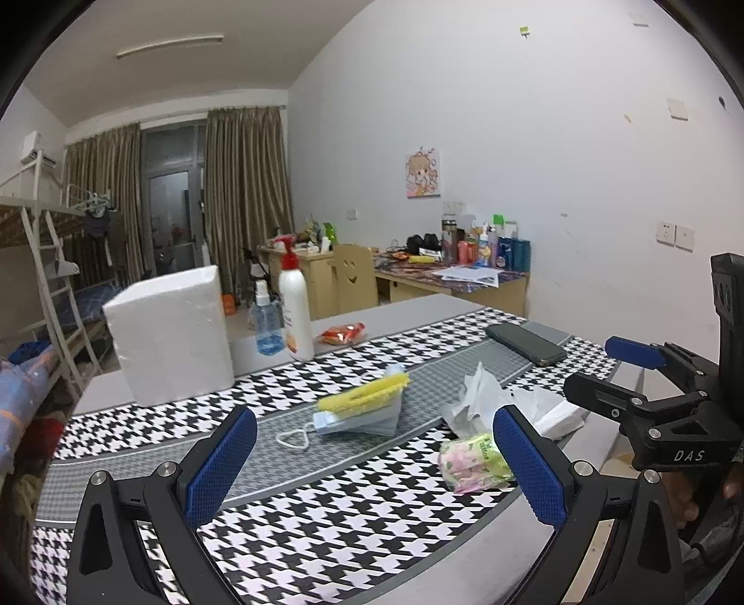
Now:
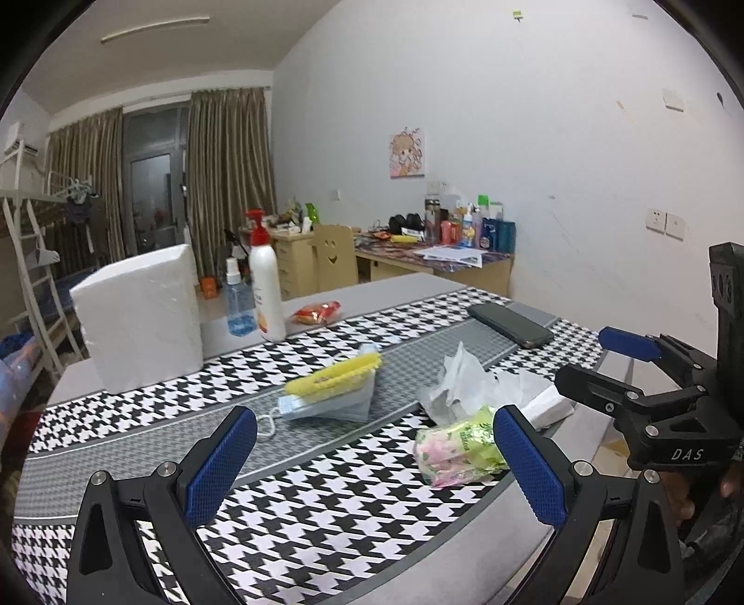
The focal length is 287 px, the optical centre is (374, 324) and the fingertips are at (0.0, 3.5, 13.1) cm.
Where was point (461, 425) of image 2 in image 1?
[481, 437]
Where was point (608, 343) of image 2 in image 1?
[614, 353]
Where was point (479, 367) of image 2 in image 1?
[497, 385]
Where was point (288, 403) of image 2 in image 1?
[322, 419]
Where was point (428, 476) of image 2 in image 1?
[451, 483]
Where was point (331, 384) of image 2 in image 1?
[362, 401]
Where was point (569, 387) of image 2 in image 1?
[577, 395]
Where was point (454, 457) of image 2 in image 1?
[474, 466]
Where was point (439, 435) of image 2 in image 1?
[461, 446]
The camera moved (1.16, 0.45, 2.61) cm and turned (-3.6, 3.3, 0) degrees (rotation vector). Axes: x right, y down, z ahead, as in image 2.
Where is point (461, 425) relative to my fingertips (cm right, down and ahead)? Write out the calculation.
In image 1: (481, 437)
Lens distortion: too large to triangulate
Depth by eye ≈ 20.4 cm
Right of the camera ≈ 6.7 cm
Down from the camera ≈ 7.8 cm
Offset = (right, down, depth) - fingertips = (6.7, 7.8, 20.4) - (0.0, 3.5, 13.1) = (6.7, 4.3, 7.3) cm
Between the fingers? no
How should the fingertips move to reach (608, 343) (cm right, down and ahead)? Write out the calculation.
In image 1: (614, 353)
Lens distortion: too large to triangulate
Depth by eye ≈ 17.7 cm
Right of the camera ≈ 19.2 cm
Down from the camera ≈ 1.6 cm
Offset = (right, down, depth) - fingertips = (19.2, 1.6, 17.7) - (0.0, 3.5, 13.1) = (19.2, -1.9, 4.6) cm
Between the fingers? no
